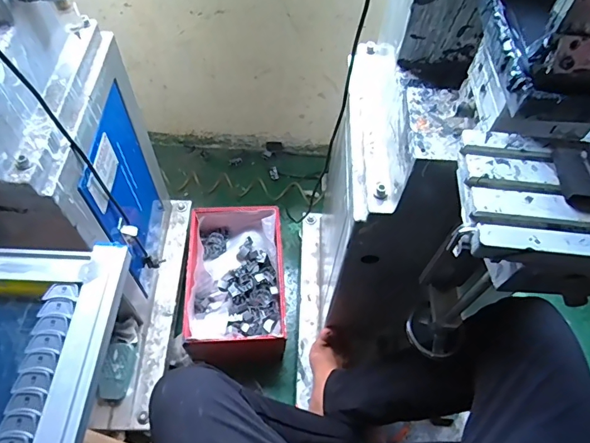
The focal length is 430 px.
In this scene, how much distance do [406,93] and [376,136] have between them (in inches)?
4.21

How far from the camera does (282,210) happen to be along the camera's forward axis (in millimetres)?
1341

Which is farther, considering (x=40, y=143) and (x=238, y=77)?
(x=238, y=77)

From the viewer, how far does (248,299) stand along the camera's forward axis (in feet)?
3.74

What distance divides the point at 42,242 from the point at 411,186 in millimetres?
581

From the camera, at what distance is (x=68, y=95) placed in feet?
2.18

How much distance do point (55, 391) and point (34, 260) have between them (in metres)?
0.16

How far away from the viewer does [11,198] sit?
0.60m

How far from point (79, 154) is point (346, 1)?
28.07 inches

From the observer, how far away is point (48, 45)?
65.8cm

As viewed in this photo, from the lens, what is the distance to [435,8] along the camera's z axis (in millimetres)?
527

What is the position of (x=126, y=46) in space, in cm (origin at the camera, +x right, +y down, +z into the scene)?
(-45.2, -47.1, 116.9)

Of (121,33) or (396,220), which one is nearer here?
(396,220)

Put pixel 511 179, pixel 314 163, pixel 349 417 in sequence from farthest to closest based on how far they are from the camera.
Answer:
pixel 314 163, pixel 349 417, pixel 511 179

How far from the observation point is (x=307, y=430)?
0.74m

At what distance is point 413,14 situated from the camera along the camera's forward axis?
0.54m

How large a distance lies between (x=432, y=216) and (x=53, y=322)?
0.47m

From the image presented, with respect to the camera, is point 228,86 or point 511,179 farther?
point 228,86

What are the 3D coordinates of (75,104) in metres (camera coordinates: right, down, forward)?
(-0.340, -0.181, 0.674)

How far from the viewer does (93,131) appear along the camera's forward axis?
0.72 metres

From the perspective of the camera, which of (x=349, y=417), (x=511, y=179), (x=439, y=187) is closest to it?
(x=511, y=179)

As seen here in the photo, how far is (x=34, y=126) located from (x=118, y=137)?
223mm

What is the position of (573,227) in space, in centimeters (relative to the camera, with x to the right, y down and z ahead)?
(22.4, 0.5, 34.7)
